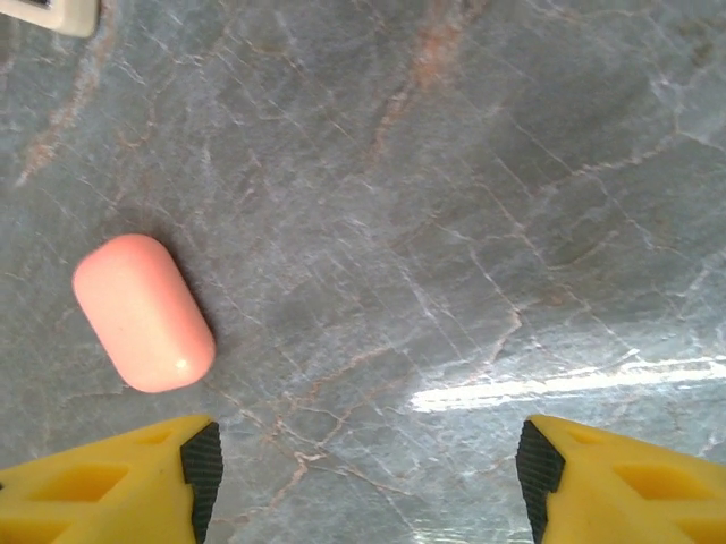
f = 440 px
Distance (pixel <159, 314>, the charging case @ <143, 326>) (metres): 0.008
depth reading for pixel <541, 489> (metres): 0.082
true distance pixel <424, 341> to pixel <75, 381> (metres): 0.187
pixel <549, 383> or pixel <75, 381> nearer camera: pixel <549, 383>
direct distance pixel <38, 116>–pixel <202, 459> (metres): 0.163
viewer distance to the charging case @ <143, 326> (metres): 0.156
pixel <424, 341> range from camera (metres): 0.139
